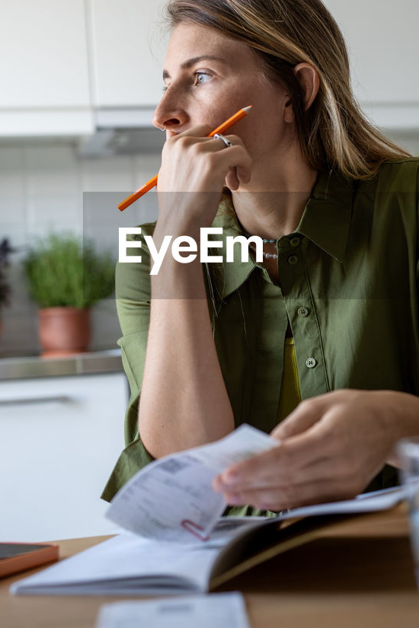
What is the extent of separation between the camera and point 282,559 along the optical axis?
0.67 m

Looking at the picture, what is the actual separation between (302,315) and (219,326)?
4.7 inches

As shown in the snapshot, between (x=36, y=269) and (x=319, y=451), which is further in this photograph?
(x=36, y=269)

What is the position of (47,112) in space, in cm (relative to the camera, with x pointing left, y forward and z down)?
(44, 222, -55)

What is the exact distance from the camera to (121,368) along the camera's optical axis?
206cm

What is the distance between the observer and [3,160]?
260cm

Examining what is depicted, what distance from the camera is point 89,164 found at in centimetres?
266

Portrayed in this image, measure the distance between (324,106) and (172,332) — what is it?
0.52 meters

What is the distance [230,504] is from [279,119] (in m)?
0.83

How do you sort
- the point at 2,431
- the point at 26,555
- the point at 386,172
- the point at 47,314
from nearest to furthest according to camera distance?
the point at 26,555, the point at 386,172, the point at 2,431, the point at 47,314

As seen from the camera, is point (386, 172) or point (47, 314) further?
point (47, 314)

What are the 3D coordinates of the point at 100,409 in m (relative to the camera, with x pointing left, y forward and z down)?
(0.27, 2.05, 0.23)

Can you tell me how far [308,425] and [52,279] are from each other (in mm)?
1816

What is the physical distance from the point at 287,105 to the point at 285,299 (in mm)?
355

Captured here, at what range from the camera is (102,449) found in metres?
2.03

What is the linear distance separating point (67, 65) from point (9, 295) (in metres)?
0.73

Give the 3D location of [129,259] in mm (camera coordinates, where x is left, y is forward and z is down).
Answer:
(124, 1302, -84)

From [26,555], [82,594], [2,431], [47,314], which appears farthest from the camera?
[47,314]

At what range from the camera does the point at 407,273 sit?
1191 millimetres

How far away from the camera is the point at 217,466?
24.3 inches

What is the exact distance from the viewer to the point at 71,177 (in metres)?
2.65

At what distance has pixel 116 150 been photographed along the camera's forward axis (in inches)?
102

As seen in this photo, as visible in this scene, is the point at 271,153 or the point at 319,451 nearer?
the point at 319,451
